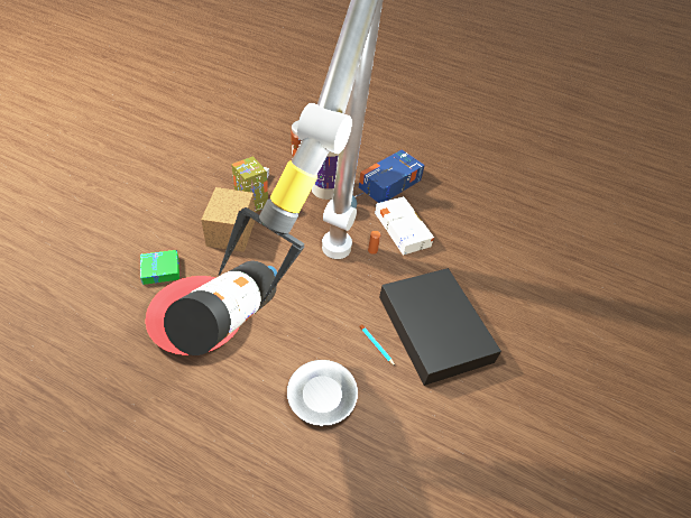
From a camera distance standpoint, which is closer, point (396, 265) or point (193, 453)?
point (193, 453)

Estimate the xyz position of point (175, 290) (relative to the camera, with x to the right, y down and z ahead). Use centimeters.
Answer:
(-40.2, 7.6, 120.1)

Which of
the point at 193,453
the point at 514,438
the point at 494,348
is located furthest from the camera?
the point at 494,348

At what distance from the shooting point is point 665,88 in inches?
81.73

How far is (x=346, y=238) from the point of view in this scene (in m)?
1.31

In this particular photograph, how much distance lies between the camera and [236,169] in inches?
52.56

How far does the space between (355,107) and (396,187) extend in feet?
1.59

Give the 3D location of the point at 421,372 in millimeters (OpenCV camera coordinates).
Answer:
(165, 248, 1106)

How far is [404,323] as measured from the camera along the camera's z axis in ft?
3.77

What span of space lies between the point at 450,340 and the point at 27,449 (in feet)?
2.85

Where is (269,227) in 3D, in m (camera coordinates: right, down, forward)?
(-0.121, -0.051, 0.810)

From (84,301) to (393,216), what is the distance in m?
0.80

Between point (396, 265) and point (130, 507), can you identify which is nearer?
point (130, 507)

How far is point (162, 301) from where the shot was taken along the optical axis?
3.868 feet

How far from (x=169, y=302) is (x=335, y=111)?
0.66 meters

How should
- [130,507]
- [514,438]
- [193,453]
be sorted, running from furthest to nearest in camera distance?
[514,438] > [193,453] > [130,507]

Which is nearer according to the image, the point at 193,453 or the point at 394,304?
the point at 193,453

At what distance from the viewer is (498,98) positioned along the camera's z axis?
192.0 centimetres

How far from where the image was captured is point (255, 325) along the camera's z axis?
1.18 metres

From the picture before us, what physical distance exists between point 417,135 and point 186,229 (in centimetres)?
83.6

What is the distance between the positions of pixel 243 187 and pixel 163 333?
436mm

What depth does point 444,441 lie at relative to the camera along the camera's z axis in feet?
3.39

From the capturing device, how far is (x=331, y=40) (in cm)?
211.2
